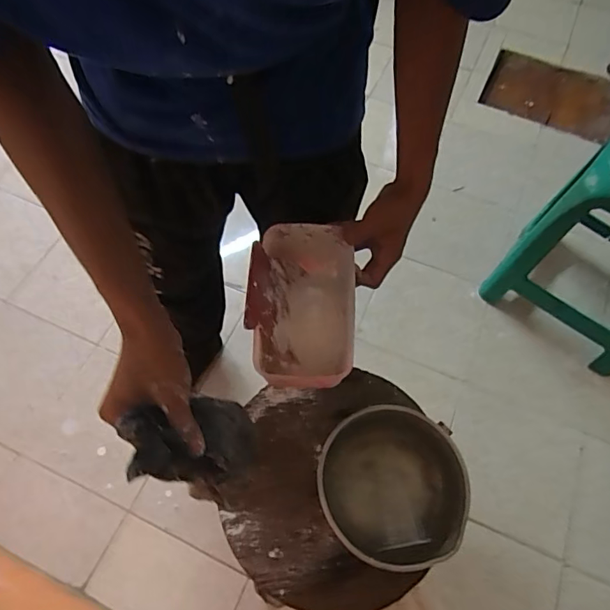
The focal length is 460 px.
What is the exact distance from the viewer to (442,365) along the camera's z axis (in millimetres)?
1229

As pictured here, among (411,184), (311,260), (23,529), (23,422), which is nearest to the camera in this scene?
(411,184)

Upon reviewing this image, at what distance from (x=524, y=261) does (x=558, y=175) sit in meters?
0.529

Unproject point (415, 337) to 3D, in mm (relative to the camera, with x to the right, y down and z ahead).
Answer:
(297, 88, 1247)

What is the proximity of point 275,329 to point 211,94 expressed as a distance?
0.842 feet

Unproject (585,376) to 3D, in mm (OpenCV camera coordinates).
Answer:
(719, 182, 1191)

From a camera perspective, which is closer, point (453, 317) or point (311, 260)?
point (311, 260)

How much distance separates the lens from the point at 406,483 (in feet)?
1.951

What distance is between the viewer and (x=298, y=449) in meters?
0.664

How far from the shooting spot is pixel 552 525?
1.038 metres

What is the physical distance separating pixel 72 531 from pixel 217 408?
0.788 m

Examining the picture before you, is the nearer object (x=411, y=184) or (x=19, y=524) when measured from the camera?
(x=411, y=184)

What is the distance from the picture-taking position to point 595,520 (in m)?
1.027

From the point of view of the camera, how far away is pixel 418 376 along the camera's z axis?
122.2 centimetres

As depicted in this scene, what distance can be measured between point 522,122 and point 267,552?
1607 mm

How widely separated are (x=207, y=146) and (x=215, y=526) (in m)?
0.832

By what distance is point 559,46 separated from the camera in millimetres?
1852

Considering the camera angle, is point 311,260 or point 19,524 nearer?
point 311,260

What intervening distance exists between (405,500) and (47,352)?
0.992 m

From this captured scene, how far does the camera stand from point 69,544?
995mm

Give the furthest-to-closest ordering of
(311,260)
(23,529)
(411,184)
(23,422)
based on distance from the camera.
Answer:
(23,422)
(23,529)
(311,260)
(411,184)

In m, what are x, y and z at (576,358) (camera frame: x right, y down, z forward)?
(0.710, 0.141, 1.214)

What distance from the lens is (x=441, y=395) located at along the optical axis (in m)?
1.201
